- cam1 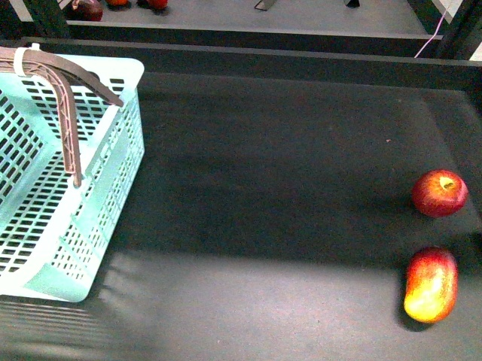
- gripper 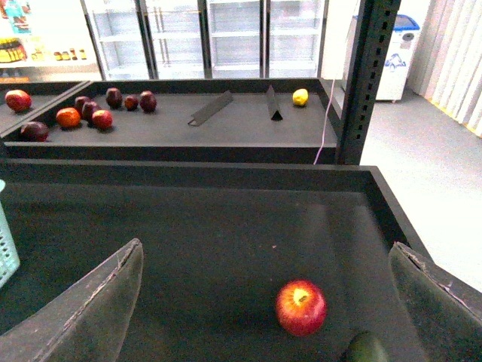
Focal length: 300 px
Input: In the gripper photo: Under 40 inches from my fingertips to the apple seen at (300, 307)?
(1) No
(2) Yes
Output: 2
